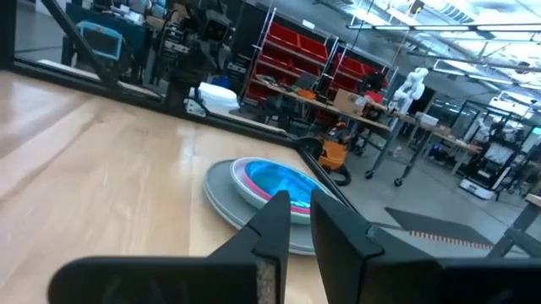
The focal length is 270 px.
Question: Given point (157, 245) and point (314, 175), return the one farther from the camera.
Answer: point (314, 175)

Question: What depth does the camera see point (509, 107) at? A rough figure will do.
Answer: 5.0 metres

Question: does point (401, 219) sit closer to the lens than point (286, 163) does
True or false?
Answer: false

